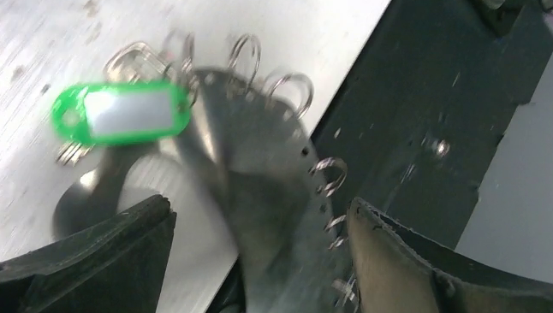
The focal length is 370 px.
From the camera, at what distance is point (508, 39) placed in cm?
25.0

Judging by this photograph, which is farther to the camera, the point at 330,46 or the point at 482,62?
the point at 482,62

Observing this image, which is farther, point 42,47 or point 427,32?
point 427,32

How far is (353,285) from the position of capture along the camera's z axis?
0.663ft

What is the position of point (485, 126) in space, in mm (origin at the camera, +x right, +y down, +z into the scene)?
(139, -20, 247)

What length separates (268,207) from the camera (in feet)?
0.557

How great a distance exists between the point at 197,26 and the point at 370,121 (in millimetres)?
102

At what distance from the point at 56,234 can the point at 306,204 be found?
106mm

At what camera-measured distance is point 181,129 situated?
0.491 feet

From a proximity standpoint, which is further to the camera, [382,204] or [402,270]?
[382,204]

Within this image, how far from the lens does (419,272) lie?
76mm

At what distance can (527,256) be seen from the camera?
0.292 metres

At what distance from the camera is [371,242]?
112mm

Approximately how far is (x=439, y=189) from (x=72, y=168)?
0.201 meters

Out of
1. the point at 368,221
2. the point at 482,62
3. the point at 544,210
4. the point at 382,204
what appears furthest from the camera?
the point at 544,210

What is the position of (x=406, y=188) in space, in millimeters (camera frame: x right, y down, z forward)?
(75, 19, 217)

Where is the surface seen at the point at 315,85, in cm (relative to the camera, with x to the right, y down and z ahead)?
(1.9, -3.5, 18.1)

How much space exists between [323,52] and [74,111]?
0.371ft

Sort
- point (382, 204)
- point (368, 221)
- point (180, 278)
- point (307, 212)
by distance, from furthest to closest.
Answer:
point (382, 204) → point (307, 212) → point (180, 278) → point (368, 221)

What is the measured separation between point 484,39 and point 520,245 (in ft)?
0.523

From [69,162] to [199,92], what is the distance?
56mm

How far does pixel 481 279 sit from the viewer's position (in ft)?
0.226

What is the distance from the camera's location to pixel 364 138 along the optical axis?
19.9cm
